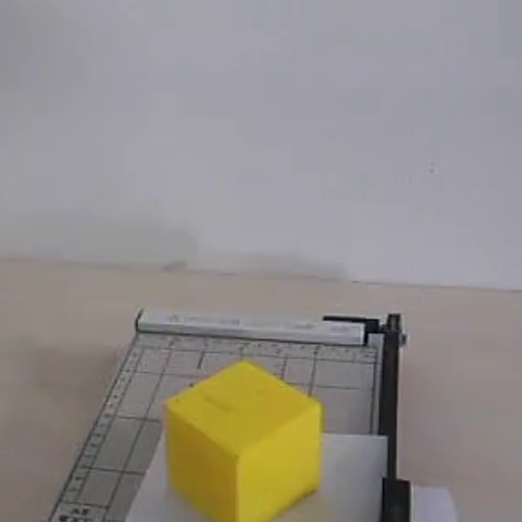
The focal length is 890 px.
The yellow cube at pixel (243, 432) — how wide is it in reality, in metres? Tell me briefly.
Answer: Side to side, the width of the yellow cube at pixel (243, 432) is about 0.093m.
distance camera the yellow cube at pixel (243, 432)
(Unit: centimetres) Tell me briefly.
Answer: Measured from the camera, the yellow cube at pixel (243, 432) is 45.7cm away.
